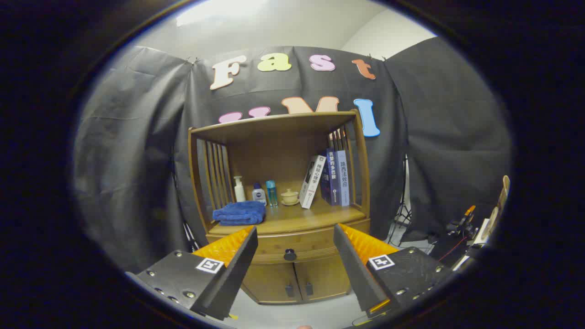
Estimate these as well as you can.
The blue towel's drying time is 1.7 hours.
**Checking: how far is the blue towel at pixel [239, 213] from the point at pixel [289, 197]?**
About 25.7 cm, straight-line.

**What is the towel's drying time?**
1.7 hours

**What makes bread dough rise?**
yeast

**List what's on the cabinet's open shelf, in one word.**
towel, bottles, pot, books

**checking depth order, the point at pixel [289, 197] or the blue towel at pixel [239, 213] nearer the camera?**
Should be the blue towel.

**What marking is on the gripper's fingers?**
black and white square tags

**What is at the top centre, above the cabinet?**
Colourful letters are fixed to a black curtain.

